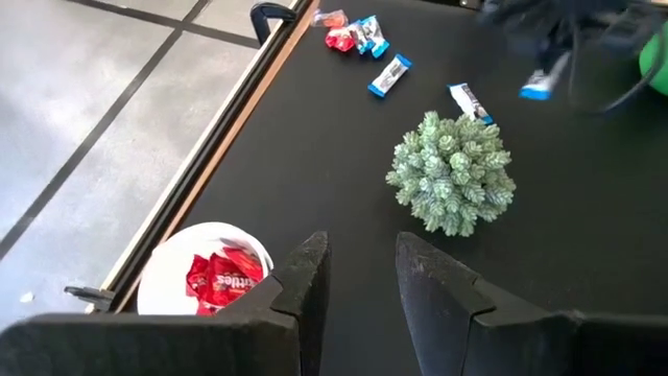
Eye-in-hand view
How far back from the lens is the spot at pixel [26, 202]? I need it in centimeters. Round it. 163 centimetres
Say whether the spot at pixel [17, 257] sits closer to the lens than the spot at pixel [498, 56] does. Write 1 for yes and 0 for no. 0
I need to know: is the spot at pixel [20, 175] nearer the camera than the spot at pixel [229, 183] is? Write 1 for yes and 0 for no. 0
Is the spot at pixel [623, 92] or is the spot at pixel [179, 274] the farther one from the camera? The spot at pixel [623, 92]
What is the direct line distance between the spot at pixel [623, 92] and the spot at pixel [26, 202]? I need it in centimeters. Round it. 227 centimetres
